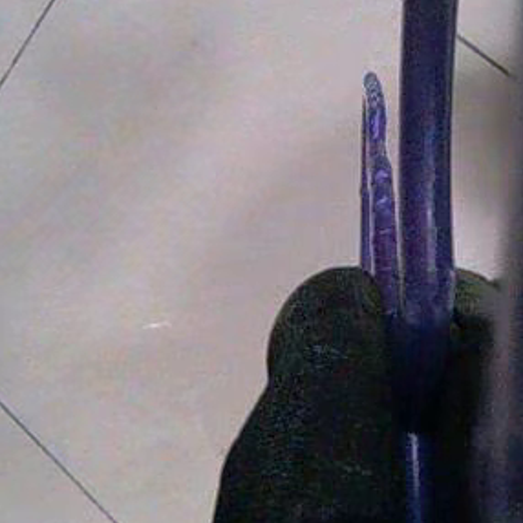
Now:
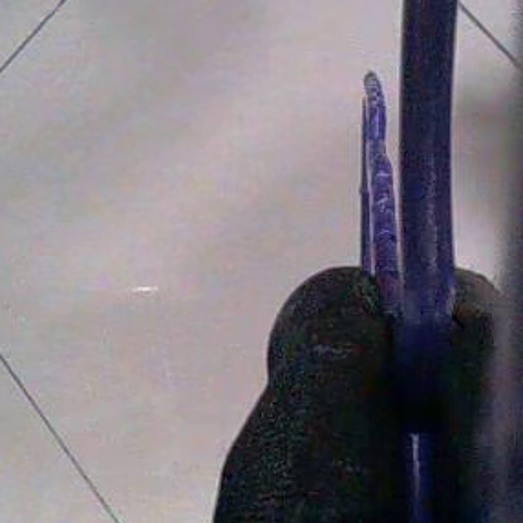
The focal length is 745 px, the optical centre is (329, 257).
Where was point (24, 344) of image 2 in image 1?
[36, 401]
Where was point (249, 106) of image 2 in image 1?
[215, 130]
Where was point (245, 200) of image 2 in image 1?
[227, 223]
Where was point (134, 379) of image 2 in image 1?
[148, 417]
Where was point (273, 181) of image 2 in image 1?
[250, 200]
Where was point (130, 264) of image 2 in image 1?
[125, 305]
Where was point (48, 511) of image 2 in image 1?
out of view
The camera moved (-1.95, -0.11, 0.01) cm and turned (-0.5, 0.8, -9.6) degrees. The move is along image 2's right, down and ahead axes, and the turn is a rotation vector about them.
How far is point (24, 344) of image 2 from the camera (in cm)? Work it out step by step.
In image 1: (36, 401)
Lens distortion: small
With the camera's turn undone = (36, 401) rotated by (0.5, -0.8, 9.6) degrees = (5, 343)
Parallax in x = 5 - 24 = -19 px
Pixels from centre = 5 - 329 = -324 px
Depth = (focal length * move right - pixels from centre * move ahead) / parallax = (745 * (-1.95) - (-324) * 0.01) / (-19) = (-1452.75 - (-3.24)) / (-19) = -1449.51 / (-19) = 76.3 cm
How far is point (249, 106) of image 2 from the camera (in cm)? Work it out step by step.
In image 1: (215, 130)
Lens distortion: small
With the camera's turn undone = (215, 130) rotated by (0.5, -0.8, 9.6) degrees = (228, 105)
Parallax in x = 228 - 249 = -21 px
Pixels from centre = 228 - 329 = -101 px
Depth = (focal length * move right - pixels from centre * move ahead) / parallax = (745 * (-1.95) - (-101) * 0.01) / (-21) = (-1452.75 - (-1.01)) / (-21) = -1451.74 / (-21) = 69.1 cm
